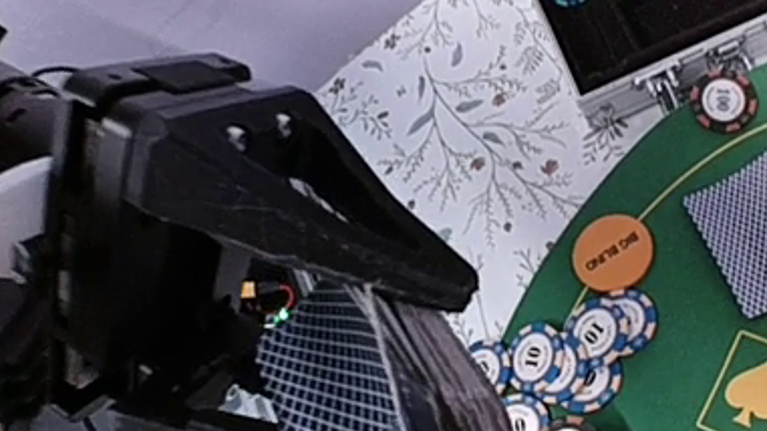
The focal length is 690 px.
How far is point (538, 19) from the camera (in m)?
0.514
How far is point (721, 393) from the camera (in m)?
0.326
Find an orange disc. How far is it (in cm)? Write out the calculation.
Pixel: (617, 244)
Edges: (574, 252), (653, 252)
Size in the image = 653 − 574 = 79 px
True size ≈ 4.7 cm
Depth = focal length × true size / size in the image = 690 × 4.7 / 79 = 41.1 cm
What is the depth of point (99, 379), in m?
0.175
